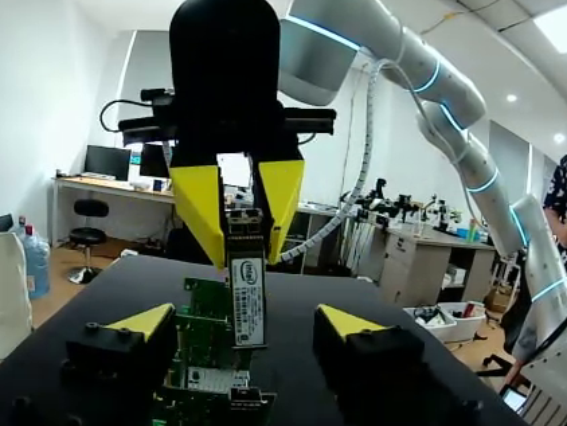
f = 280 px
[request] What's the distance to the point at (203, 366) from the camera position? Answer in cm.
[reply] 20 cm
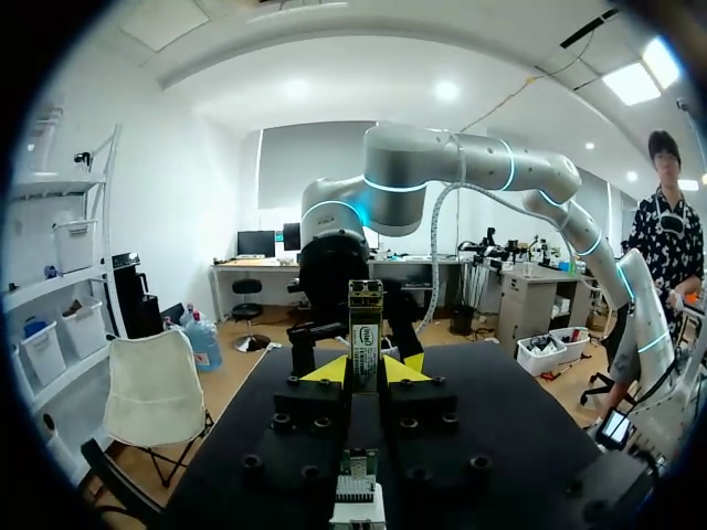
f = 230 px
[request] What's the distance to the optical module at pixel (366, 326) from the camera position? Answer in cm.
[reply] 11 cm
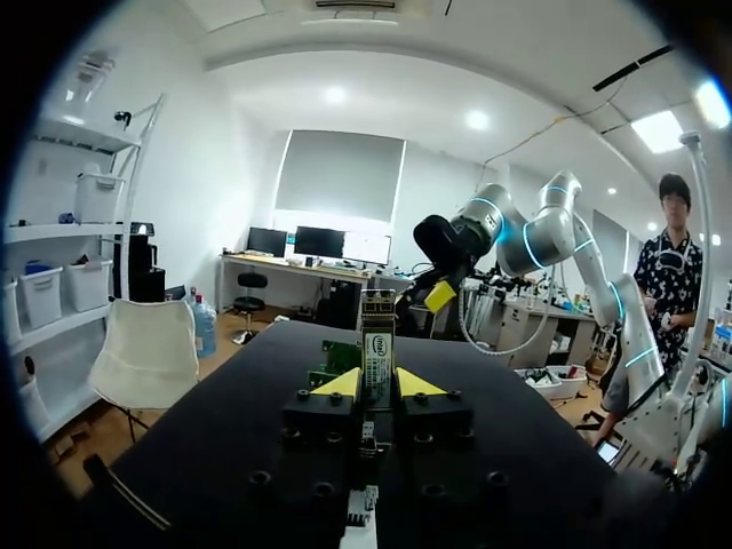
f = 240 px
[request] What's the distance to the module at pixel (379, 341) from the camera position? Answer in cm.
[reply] 11 cm
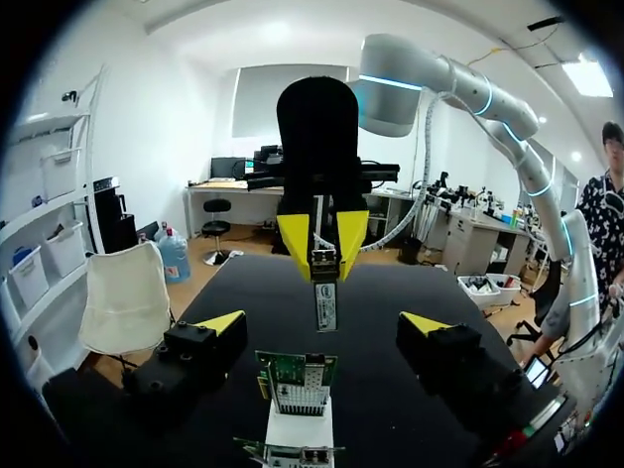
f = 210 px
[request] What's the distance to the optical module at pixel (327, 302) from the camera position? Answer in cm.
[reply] 12 cm
